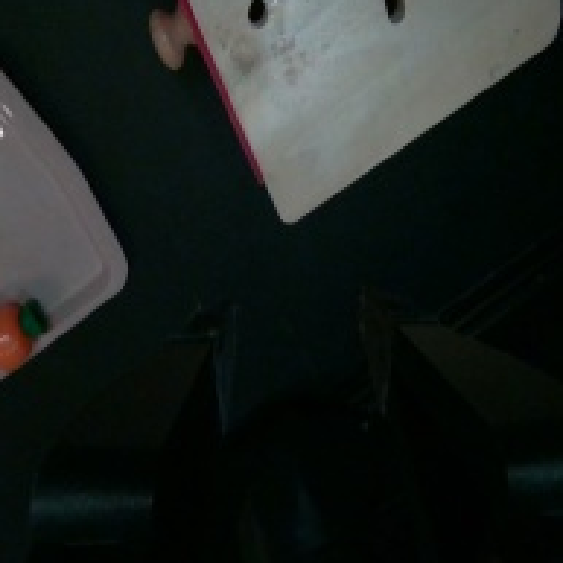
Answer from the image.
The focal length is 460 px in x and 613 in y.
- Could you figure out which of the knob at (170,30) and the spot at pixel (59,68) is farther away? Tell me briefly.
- I think the spot at pixel (59,68).
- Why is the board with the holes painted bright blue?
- It isn't blue; it's whitish.
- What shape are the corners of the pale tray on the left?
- The visible corner of the tray is rounded.
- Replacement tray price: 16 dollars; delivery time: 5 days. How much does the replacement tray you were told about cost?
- The replacement tray costs 16 dollars.
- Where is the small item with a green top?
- It is in the pale tray at the left edge of the view.
